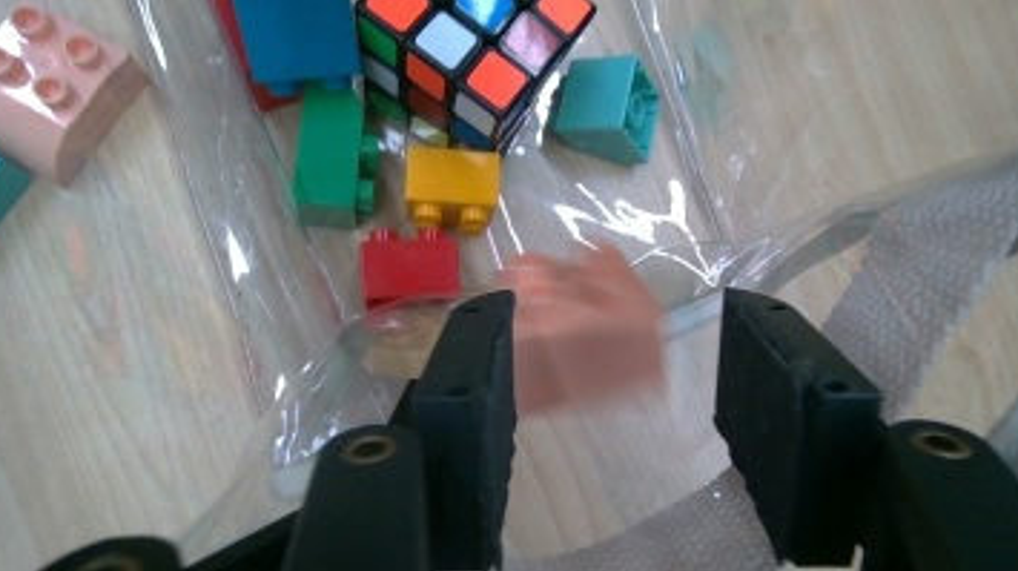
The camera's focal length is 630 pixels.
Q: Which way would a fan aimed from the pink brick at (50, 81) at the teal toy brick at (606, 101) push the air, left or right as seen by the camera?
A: Right.
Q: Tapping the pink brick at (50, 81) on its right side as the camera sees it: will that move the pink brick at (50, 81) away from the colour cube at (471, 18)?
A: Yes.
